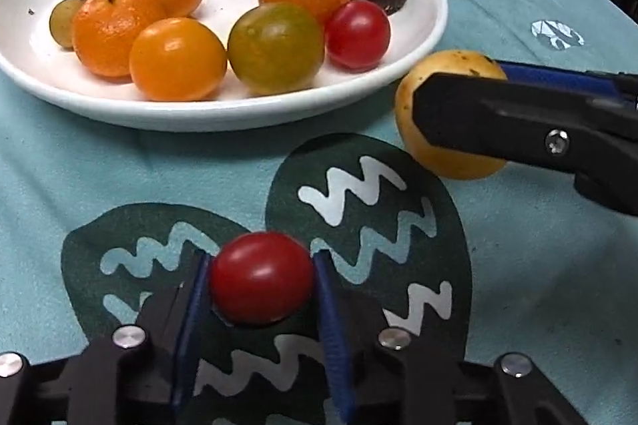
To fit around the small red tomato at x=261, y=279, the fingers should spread 29 mm.
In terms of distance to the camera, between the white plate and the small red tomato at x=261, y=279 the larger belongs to the white plate.
